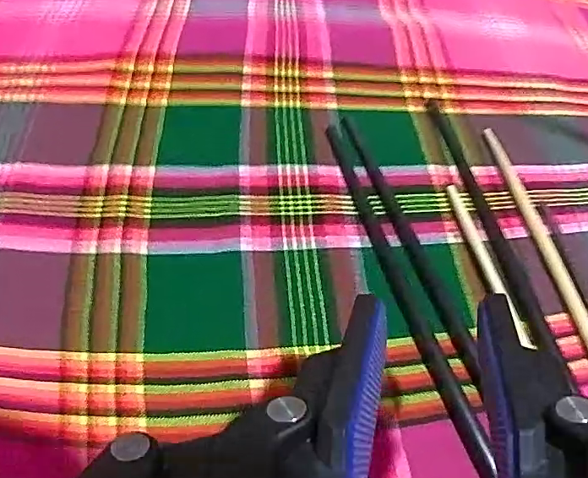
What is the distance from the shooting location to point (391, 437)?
0.155 metres

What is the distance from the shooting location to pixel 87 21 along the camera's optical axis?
0.252 m

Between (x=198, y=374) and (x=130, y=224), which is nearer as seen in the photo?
(x=198, y=374)

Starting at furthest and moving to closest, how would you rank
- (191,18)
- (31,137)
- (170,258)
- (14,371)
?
(191,18)
(31,137)
(170,258)
(14,371)

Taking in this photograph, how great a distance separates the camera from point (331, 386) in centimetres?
9.1

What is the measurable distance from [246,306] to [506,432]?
0.114m

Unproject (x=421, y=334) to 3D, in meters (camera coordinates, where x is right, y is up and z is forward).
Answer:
(0.043, -0.033, 0.174)

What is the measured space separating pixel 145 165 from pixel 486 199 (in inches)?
5.59

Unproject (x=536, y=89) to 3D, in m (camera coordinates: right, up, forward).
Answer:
(0.134, 0.084, 0.259)

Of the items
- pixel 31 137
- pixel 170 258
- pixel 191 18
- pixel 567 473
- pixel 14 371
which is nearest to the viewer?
pixel 567 473

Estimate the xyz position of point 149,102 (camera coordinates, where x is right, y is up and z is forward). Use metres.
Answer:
(-0.067, 0.058, 0.224)

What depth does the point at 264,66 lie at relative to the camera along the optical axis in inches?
9.65

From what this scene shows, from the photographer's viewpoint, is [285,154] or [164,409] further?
[285,154]

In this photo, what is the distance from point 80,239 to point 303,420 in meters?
0.132

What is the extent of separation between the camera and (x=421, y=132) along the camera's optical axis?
0.757 ft

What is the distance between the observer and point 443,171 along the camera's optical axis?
218mm

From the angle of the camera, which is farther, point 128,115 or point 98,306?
point 128,115

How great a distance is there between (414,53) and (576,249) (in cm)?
13.7

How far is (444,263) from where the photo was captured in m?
0.193

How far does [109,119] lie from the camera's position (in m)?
0.215

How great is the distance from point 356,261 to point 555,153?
0.124 m

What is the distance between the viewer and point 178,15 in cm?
26.2

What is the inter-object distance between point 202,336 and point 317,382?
0.274 ft
